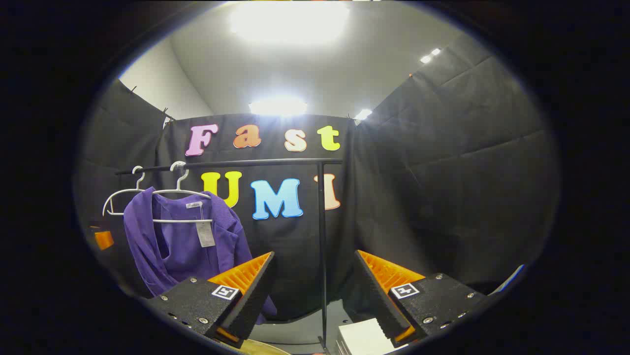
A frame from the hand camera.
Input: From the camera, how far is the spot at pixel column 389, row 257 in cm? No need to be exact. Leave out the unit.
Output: 76
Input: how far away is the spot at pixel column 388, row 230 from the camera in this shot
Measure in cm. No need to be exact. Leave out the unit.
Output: 84
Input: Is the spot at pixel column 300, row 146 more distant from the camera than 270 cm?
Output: nope
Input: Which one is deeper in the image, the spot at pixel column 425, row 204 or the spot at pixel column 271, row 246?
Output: spot at pixel column 271, row 246
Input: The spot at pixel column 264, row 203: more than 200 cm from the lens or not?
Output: nope
